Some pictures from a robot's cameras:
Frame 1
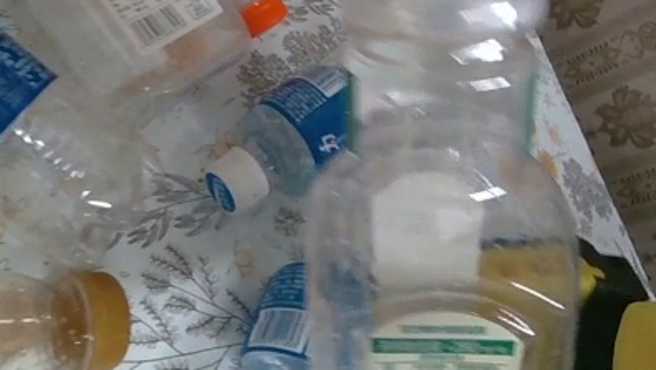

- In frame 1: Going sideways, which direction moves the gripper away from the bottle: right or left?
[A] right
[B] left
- A
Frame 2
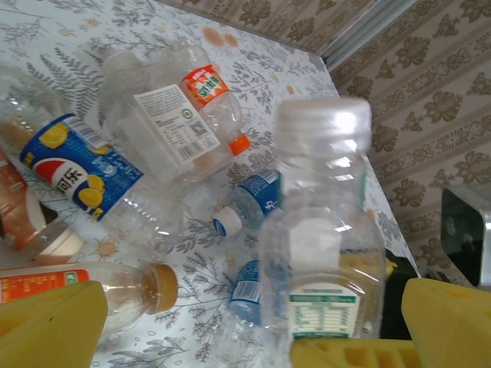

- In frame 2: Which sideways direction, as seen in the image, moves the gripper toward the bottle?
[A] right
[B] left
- B
